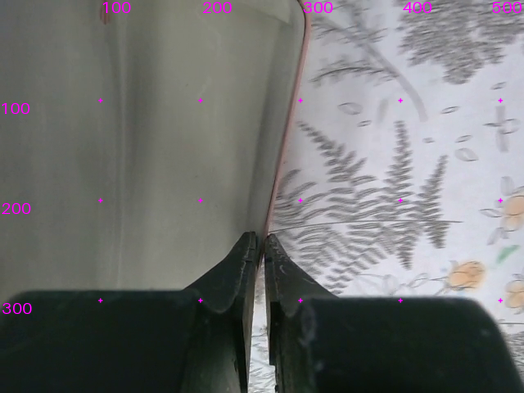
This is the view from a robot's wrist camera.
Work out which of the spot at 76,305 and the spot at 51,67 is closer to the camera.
The spot at 76,305.
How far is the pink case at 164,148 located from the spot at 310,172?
6.5 centimetres.
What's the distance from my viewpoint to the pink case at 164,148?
13.7 centimetres.
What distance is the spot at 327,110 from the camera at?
13.5 centimetres.
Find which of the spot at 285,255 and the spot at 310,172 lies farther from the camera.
The spot at 310,172.
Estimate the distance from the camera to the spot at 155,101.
13.0 centimetres.
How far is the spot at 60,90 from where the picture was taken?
12.8 centimetres.
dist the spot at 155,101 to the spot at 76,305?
11.2 centimetres.
